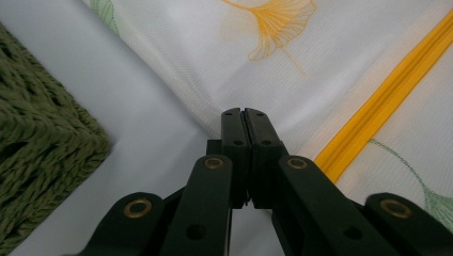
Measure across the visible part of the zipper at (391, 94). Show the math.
Physical size ≈ 1.3 cm
Opposite edges: (381, 86), (401, 103)
Apparent size = √((401 - 381)² + (103 - 86)²) = 26 px
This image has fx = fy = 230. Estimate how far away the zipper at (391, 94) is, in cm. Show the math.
Distance from the camera = focal length · physical size / apparent size = 230 · 1.3 / 26 = 11.5 cm
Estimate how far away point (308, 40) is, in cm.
12.7
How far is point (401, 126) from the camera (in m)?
0.118
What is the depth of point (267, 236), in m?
0.107
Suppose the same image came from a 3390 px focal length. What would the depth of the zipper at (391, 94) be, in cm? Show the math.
Distance from the camera = focal length · physical size / apparent size = 3390 · 1.3 / 26 = 169.5 cm
